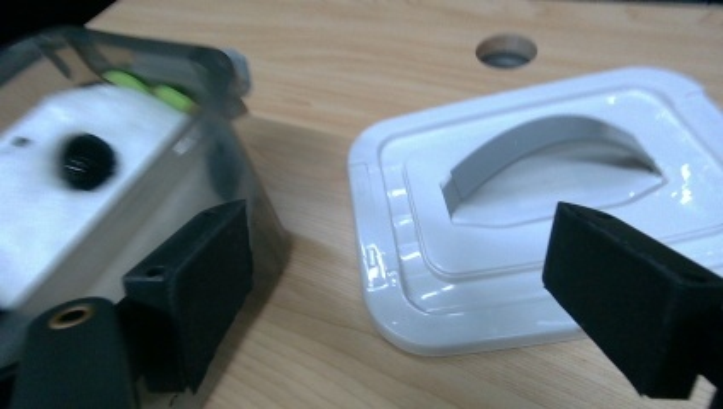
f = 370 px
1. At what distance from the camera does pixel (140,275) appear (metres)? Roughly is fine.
0.06 m
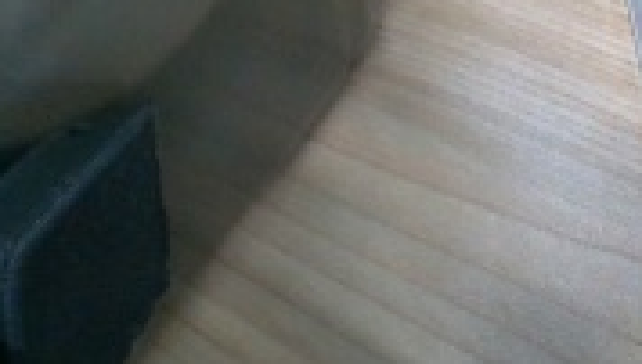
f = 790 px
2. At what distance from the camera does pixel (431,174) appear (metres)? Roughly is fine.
0.15 m
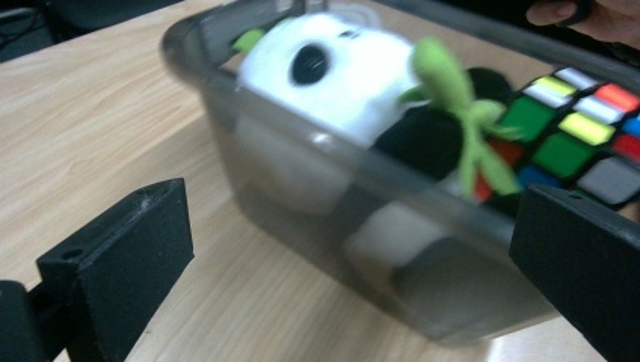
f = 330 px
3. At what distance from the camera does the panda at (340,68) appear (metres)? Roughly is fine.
0.16 m
